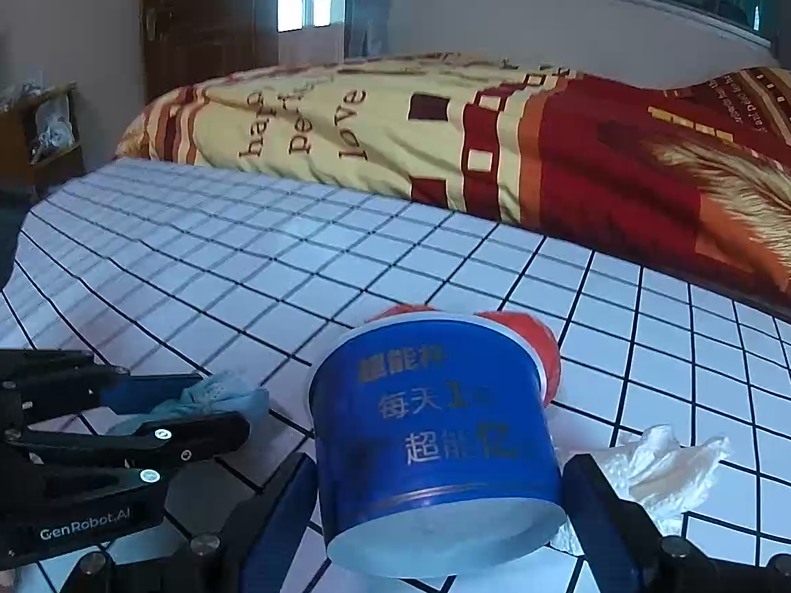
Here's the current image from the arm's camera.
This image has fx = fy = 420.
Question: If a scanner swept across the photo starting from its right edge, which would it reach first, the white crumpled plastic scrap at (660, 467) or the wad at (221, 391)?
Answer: the white crumpled plastic scrap

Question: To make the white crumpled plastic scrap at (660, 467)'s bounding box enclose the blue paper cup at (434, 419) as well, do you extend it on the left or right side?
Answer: left

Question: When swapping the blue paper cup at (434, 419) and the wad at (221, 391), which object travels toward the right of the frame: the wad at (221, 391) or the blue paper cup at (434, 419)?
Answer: the wad

